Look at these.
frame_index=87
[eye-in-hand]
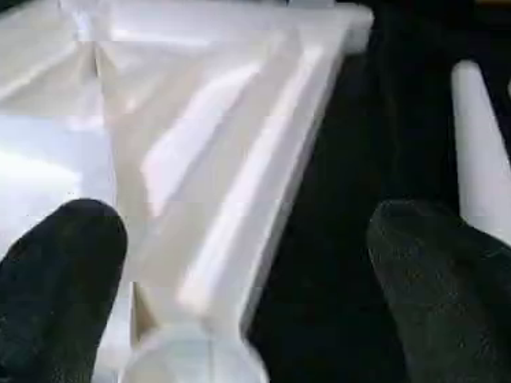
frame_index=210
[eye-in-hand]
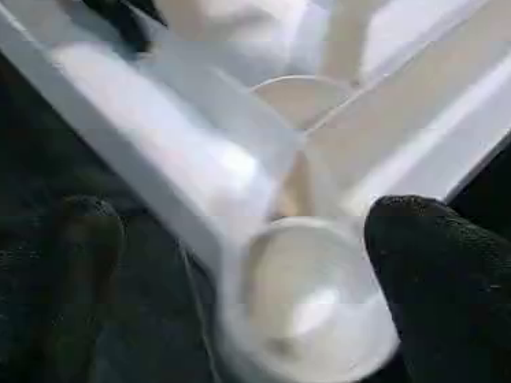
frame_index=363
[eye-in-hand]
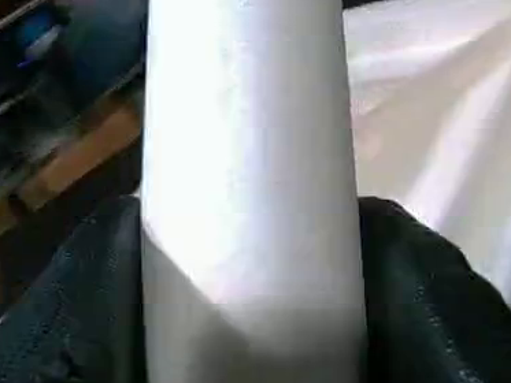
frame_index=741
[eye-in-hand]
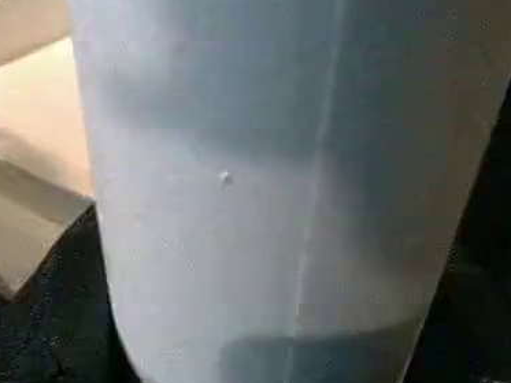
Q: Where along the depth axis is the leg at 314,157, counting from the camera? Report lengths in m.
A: 0.051
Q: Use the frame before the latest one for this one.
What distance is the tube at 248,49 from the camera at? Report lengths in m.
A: 0.087
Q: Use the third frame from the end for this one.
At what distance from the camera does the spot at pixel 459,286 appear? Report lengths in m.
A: 0.079
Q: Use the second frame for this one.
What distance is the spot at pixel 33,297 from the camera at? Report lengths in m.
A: 0.069
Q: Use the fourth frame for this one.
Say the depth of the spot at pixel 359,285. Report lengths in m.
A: 0.059
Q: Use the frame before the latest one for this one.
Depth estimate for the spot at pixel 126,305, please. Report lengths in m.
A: 0.079
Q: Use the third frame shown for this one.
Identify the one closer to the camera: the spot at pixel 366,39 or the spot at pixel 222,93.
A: spot at pixel 222,93
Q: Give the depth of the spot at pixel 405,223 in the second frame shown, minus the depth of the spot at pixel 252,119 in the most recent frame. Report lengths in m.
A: 0.045
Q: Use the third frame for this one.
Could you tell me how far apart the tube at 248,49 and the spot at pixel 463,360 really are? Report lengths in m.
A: 0.054
